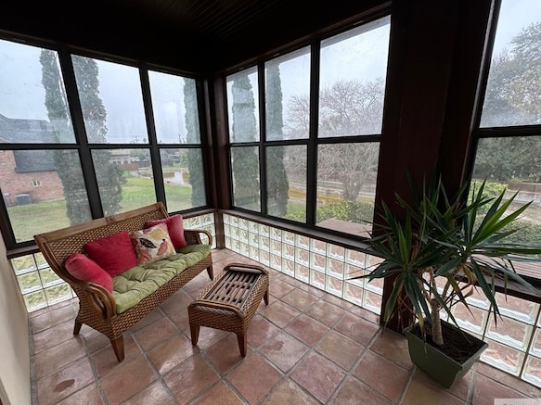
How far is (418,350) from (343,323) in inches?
23.3

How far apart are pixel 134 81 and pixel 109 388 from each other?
2939mm

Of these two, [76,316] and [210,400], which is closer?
[210,400]

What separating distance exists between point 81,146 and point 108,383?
216cm

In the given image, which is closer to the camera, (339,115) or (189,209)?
(339,115)

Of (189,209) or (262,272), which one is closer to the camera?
(262,272)

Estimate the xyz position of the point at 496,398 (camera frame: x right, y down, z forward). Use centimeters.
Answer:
(135, 117, 140)

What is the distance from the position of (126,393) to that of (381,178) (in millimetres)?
2334

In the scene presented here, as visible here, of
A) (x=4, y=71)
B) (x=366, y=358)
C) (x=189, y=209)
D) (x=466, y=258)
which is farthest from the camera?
(x=189, y=209)

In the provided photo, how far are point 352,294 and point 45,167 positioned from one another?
3.23 m

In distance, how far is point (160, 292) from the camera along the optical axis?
1.98 m

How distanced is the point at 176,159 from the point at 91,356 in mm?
2248

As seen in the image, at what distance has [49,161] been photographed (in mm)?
2252

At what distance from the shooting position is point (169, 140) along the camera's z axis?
3.05 metres

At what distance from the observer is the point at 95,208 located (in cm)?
251

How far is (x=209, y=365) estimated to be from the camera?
1.63 meters

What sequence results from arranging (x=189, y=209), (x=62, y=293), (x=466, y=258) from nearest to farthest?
(x=466, y=258) → (x=62, y=293) → (x=189, y=209)

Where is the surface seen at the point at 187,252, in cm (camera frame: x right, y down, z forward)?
(-91, 55, 254)

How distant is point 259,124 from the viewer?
2858 mm

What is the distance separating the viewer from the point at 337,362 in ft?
5.38

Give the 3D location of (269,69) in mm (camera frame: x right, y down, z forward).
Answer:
(-14, -1481, 2664)

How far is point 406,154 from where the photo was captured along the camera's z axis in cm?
168

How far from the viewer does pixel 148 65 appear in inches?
108
